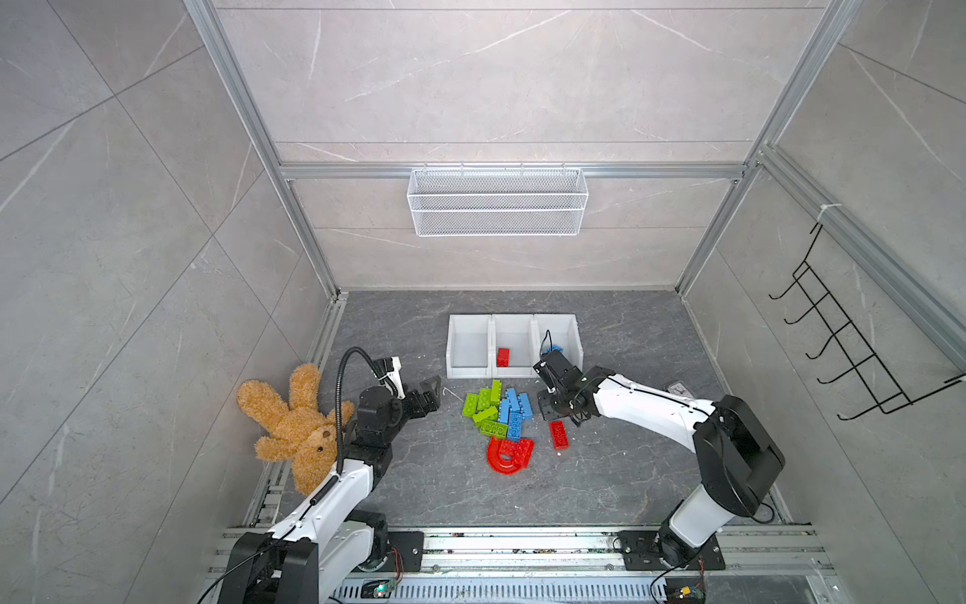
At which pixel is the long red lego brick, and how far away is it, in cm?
(559, 433), 90.2 cm
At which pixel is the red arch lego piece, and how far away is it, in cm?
(497, 462), 86.3 cm
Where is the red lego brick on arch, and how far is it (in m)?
(521, 450), 0.861 m
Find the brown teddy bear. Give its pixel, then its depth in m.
(302, 436), 0.825 m
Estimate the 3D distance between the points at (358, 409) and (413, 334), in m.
0.49
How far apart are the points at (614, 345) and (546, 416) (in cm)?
40.4
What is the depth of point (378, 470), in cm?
62.9
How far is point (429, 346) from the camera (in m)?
1.09
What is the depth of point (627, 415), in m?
0.59
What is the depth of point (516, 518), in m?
0.80
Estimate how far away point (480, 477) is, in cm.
84.6
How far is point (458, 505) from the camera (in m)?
0.81
